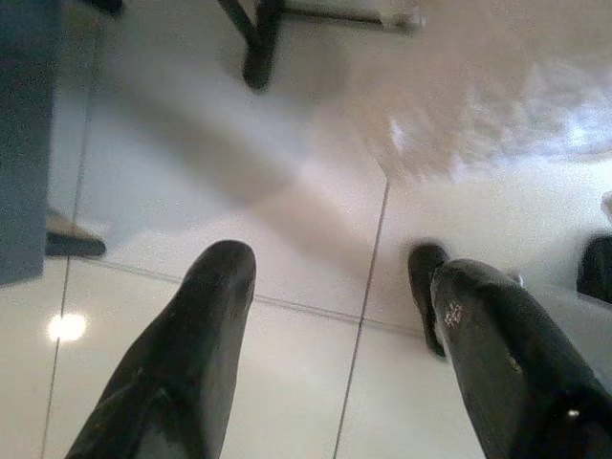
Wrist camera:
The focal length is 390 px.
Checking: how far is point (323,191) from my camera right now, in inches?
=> 24.5 in or so.
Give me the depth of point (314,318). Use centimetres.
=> It's roughly 64.5 cm from the lens.
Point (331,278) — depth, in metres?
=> It's roughly 0.634 m from the lens.
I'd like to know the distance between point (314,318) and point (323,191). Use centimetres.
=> roughly 21.0 cm
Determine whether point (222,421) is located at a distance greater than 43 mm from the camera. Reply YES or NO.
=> YES
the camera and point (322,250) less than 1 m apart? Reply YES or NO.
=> YES
